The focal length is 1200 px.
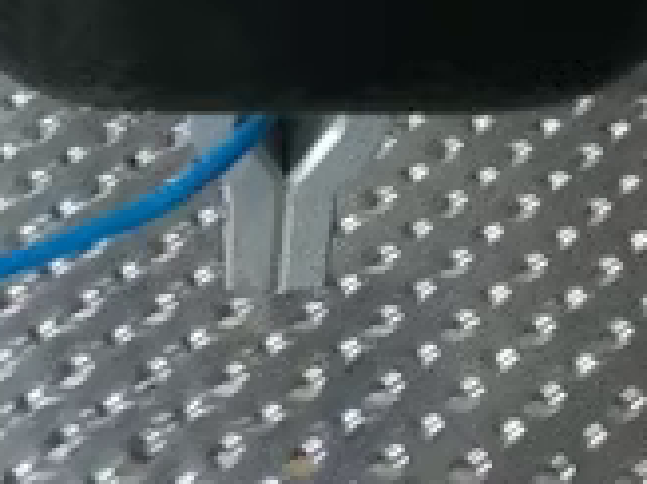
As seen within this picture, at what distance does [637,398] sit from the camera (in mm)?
320

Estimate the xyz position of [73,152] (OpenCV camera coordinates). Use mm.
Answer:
(-73, -26, 348)

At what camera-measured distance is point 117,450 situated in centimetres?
29.6

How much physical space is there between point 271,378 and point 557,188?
105 millimetres

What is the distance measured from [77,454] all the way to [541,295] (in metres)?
0.130

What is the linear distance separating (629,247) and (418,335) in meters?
0.069

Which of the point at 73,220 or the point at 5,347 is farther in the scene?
the point at 73,220

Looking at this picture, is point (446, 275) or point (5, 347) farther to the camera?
point (446, 275)

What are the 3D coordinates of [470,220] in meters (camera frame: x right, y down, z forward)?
(0.041, -0.006, 0.347)

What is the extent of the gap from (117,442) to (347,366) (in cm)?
6.2

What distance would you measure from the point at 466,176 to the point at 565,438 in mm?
83

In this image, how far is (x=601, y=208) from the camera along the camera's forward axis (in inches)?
13.95

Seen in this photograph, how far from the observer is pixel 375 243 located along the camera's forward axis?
1.111 feet

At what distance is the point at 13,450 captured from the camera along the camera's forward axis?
0.292m

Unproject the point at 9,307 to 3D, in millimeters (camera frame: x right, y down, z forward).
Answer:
(-83, 18, 315)

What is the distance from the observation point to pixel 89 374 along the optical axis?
30.6 cm

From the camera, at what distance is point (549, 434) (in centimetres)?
31.1

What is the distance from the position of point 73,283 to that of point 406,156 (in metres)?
0.105

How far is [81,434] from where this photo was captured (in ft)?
0.974

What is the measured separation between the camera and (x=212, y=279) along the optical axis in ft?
1.071

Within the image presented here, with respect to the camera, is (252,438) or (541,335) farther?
(541,335)
